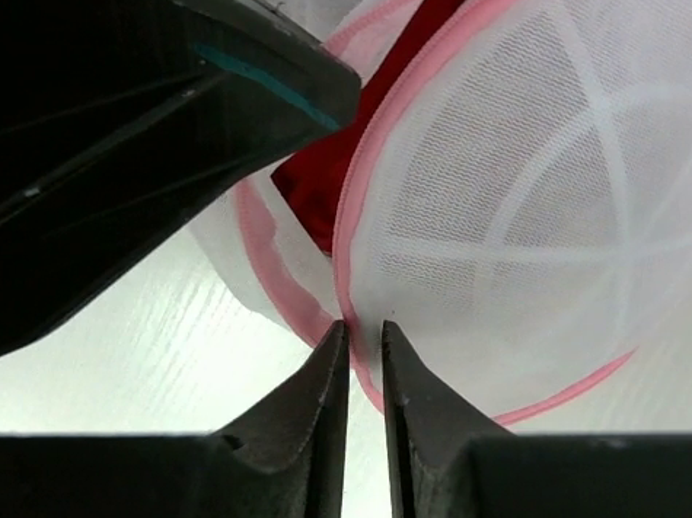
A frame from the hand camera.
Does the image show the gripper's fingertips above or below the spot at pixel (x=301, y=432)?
above
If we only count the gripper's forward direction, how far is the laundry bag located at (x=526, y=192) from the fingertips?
around 2 centimeters
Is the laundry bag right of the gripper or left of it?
right
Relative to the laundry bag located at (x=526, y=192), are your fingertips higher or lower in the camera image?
lower
